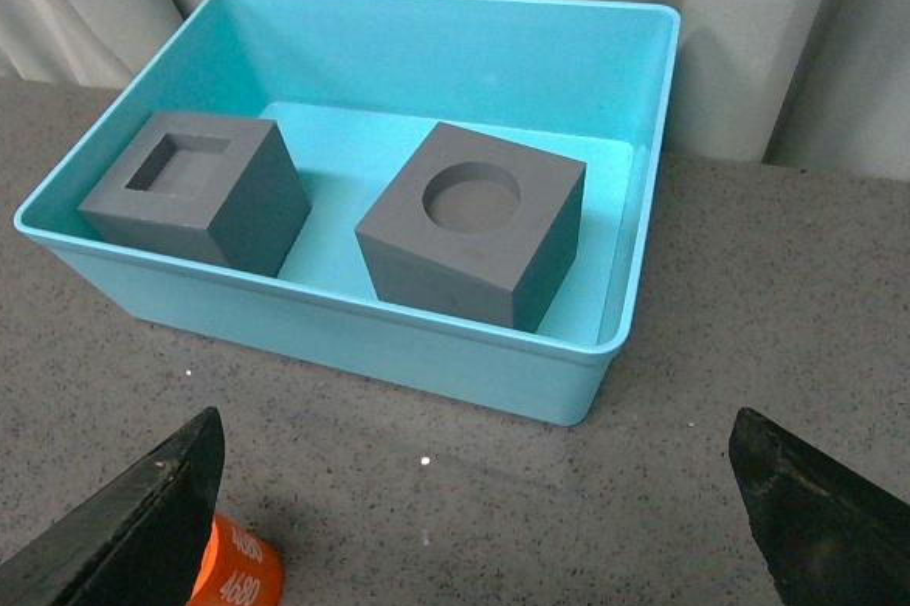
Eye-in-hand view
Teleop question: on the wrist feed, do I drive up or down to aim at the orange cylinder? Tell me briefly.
Down in the wrist-cam view.
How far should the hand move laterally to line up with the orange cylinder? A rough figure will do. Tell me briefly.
Approximately 8 centimeters left.
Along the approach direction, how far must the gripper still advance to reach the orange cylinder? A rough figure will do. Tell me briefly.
8 centimeters forward.
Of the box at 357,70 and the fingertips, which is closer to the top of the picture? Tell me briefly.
The box at 357,70 is nearer the top of the picture than the fingertips.
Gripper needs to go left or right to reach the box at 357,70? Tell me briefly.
Left, judging by the image.
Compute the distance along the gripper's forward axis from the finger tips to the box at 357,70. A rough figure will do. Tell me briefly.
About 41 centimeters along the axis.
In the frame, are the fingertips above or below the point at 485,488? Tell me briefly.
In the frame, the fingertips are above the point at 485,488.
